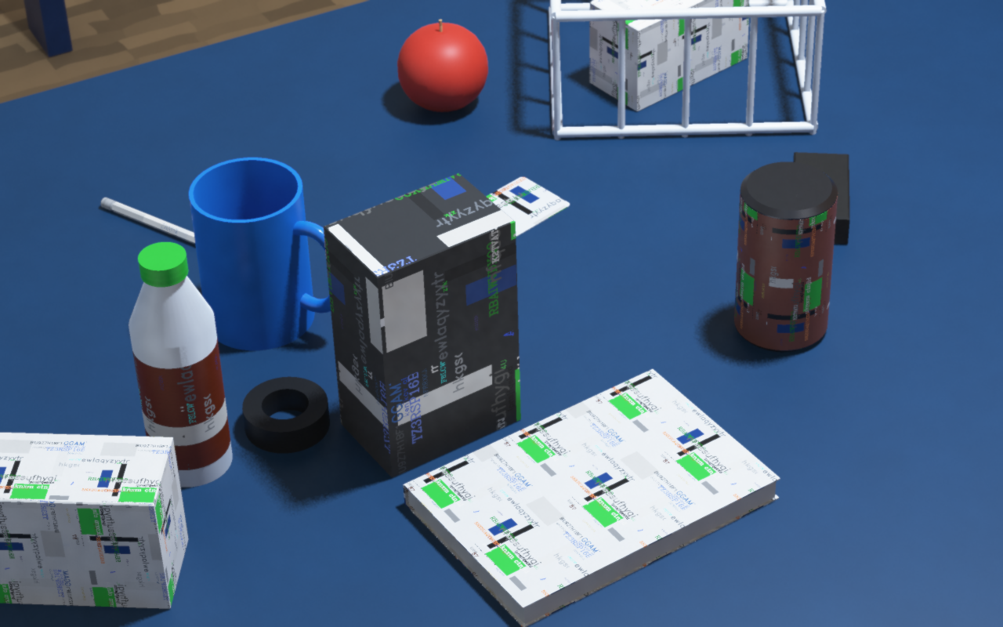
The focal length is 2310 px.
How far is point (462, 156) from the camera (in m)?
1.822
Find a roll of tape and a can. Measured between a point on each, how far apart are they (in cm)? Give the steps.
Roll of tape: at (290, 429), depth ≈ 153.8 cm
Can: at (784, 255), depth ≈ 156.2 cm
Difference across the image ≈ 35.3 cm
Depth difference = 156.2 - 153.8 = 2.4 cm
Distance = √(difference across the image² + depth difference²) = √(35.3² + 2.4²) = 35.4 cm
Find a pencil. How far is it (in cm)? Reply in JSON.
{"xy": [148, 219], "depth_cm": 175.4}
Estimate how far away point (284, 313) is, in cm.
162.3
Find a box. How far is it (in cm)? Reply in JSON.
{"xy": [663, 48], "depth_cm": 184.9}
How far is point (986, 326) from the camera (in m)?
1.636
